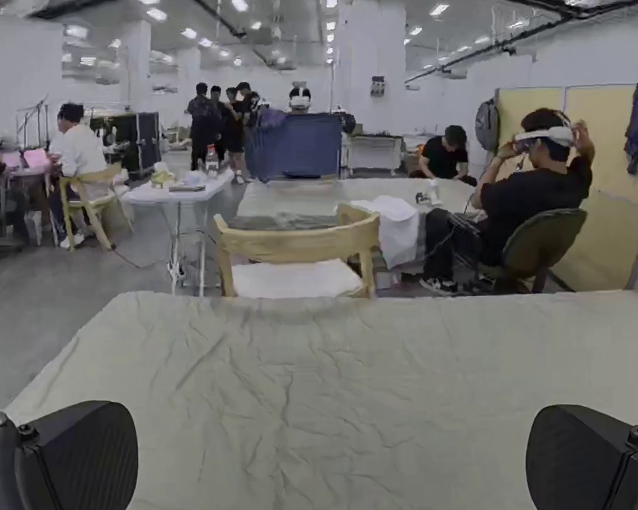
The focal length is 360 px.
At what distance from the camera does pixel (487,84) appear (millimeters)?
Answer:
The camera is 3083 mm from pixel (487,84).
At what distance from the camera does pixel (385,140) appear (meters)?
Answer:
I'd say 6.005 m.
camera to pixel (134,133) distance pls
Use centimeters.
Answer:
Close to 560.8 cm.
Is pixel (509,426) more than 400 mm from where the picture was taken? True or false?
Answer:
true
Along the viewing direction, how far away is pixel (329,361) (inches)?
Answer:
It's 31.7 in away.
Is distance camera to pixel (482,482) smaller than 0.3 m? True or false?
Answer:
false
